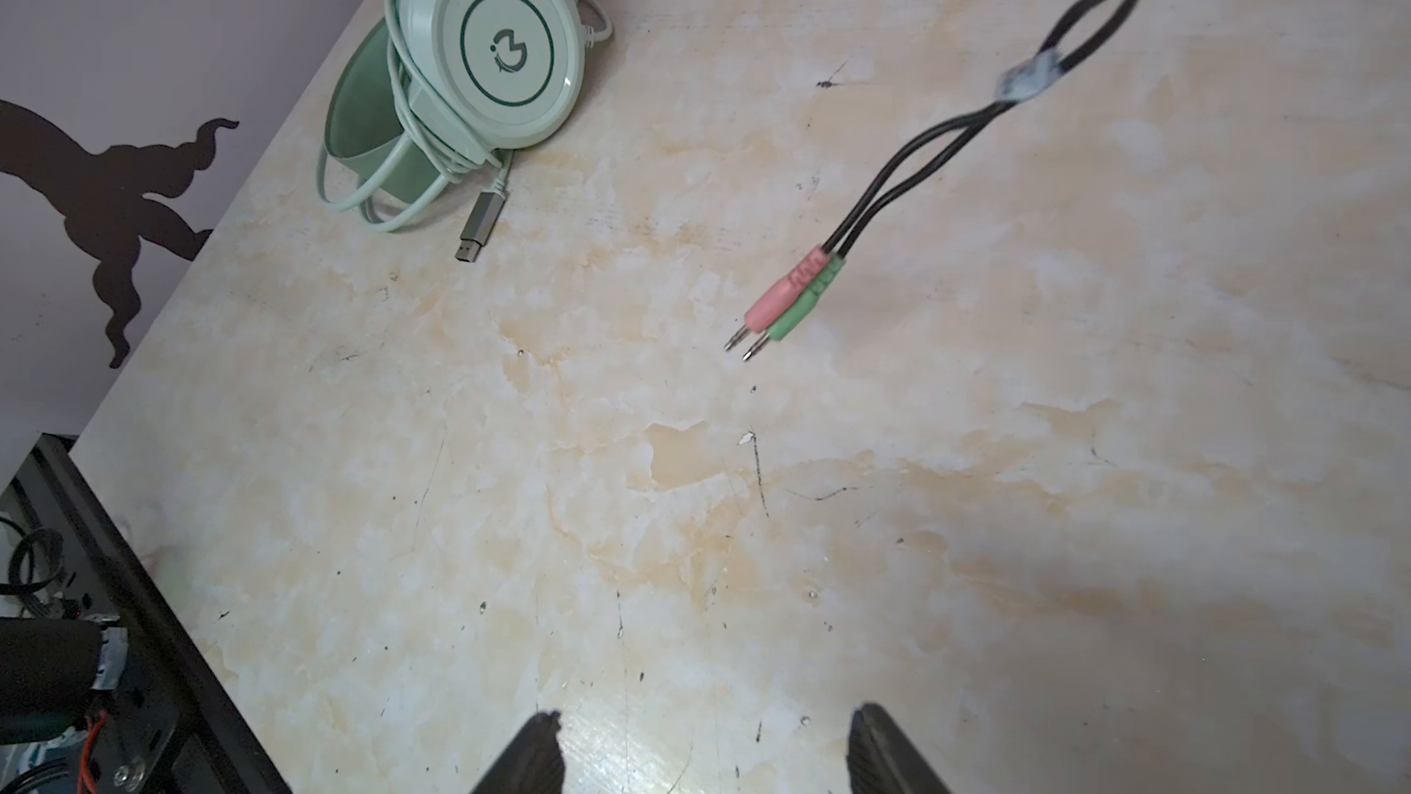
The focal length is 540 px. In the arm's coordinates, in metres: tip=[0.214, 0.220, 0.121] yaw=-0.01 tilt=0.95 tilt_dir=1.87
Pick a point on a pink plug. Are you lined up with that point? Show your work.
Pink plug: at (781, 295)
Spot straight below the gripper: (821, 711)
Gap right in the image ≈ 0.009 m (measured parallel to the ground, though from here the point appears left of the landing spot)
Gap up in the image ≈ 0.127 m
Image right, in the arm's axes = (cos(yaw), sin(yaw)) = (cos(-0.01), sin(-0.01)) = (1.000, -0.010)
Image up, in the arm's axes = (-sin(yaw), cos(yaw)) = (0.010, 1.000)
Move = gap right × image right + gap up × image up = 0.009 × (1.000, -0.010) + 0.127 × (0.010, 1.000) = (0.010, 0.127) m
New position = tip + move = (0.214, 0.220) + (0.010, 0.127) = (0.224, 0.347) m
Distance to move = √(0.010² + 0.127²) = 0.127 m
Lined up (within 0.02 m)? 0.127 ≥ 0.02, so no
